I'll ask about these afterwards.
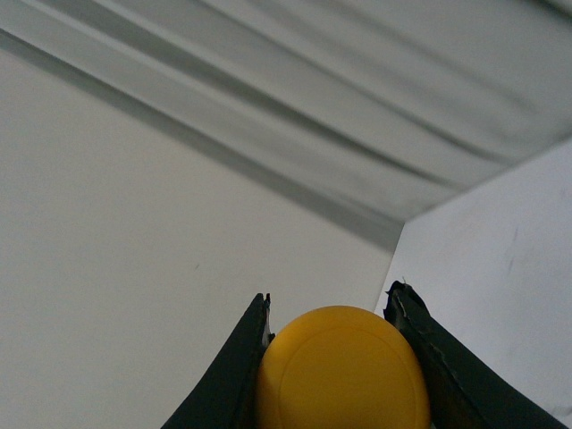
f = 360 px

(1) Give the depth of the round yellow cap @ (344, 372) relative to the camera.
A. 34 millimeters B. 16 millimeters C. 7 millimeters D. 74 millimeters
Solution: D
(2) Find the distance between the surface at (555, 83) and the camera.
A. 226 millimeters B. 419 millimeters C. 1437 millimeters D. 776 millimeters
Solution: B
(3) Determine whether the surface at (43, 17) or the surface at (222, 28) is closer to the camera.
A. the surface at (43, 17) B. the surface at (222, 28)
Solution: B
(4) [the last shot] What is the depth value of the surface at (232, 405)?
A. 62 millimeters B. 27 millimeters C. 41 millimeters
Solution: A
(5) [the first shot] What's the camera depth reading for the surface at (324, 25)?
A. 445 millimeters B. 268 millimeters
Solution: A
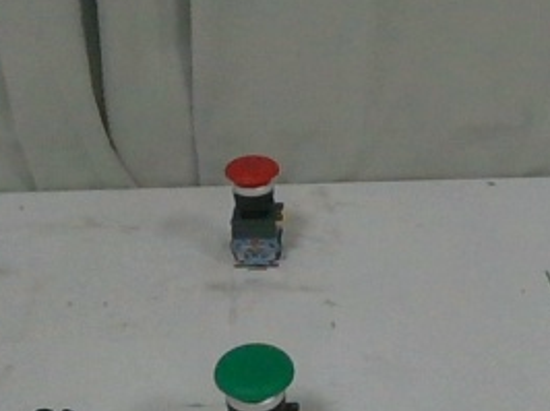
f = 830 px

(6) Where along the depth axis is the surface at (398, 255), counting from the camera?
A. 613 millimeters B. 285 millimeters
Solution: A
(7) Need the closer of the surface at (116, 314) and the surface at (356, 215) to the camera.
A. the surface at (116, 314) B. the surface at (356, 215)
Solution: A
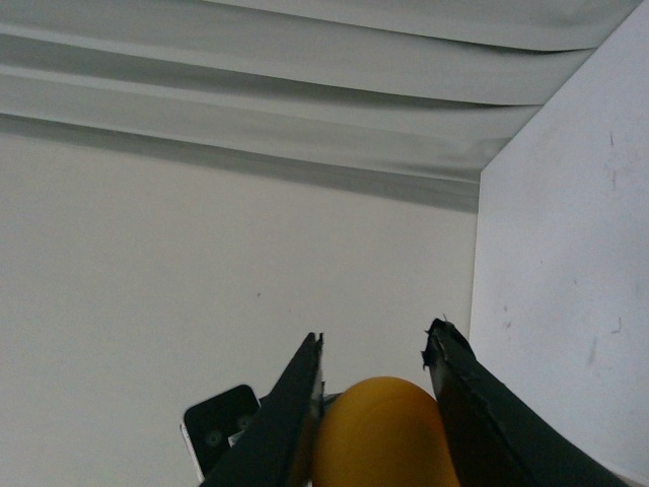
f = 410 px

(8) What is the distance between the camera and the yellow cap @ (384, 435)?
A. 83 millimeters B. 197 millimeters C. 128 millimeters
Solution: A
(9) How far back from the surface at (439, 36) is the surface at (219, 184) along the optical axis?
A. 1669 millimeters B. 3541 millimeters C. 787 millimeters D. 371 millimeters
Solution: D
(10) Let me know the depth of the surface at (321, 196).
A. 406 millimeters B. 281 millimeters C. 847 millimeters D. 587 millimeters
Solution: C
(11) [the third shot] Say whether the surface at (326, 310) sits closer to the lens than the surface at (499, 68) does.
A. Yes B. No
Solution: B
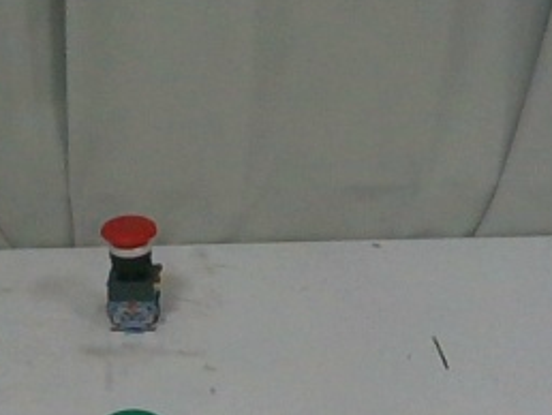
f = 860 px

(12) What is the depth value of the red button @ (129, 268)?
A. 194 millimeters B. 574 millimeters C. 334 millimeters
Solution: B
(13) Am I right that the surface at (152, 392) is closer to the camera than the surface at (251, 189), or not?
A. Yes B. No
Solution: A
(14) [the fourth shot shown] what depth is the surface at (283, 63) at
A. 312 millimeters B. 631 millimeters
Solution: B
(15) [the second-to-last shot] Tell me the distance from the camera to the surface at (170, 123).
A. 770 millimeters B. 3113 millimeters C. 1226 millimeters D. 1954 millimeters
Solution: A
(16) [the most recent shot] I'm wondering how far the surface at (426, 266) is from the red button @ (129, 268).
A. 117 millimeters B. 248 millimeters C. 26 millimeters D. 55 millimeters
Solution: B
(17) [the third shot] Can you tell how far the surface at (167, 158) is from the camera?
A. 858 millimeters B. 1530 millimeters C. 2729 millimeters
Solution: A
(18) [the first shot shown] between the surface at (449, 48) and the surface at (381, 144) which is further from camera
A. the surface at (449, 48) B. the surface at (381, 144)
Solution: B
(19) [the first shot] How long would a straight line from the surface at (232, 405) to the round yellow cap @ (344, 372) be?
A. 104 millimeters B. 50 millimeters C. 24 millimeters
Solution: C
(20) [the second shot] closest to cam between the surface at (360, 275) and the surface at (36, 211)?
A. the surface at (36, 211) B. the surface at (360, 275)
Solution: B
